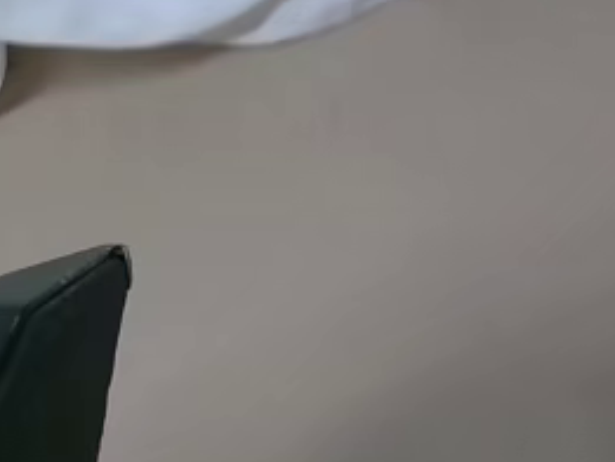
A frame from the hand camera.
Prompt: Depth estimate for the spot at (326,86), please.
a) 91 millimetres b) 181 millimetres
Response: b

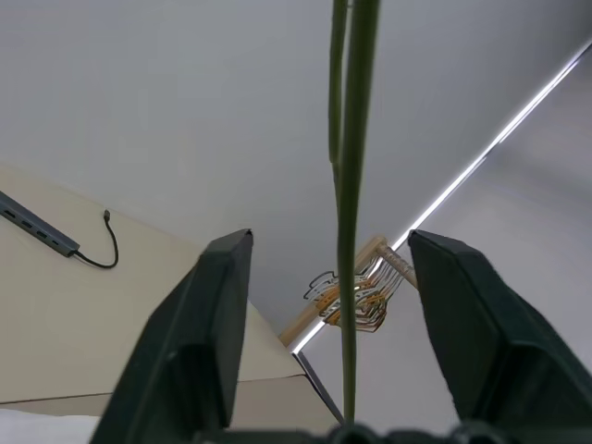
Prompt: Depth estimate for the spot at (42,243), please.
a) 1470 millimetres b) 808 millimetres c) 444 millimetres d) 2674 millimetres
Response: c

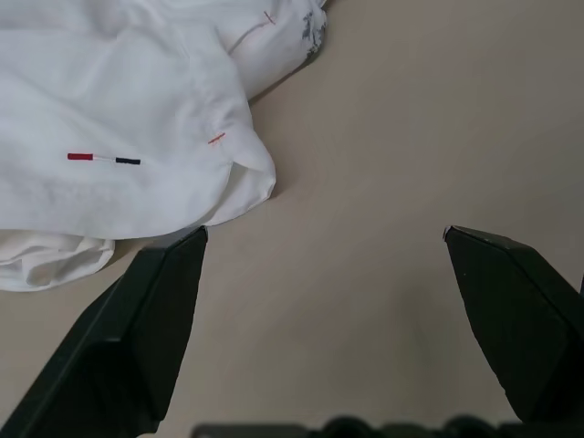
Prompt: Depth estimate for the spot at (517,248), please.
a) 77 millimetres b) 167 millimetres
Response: a

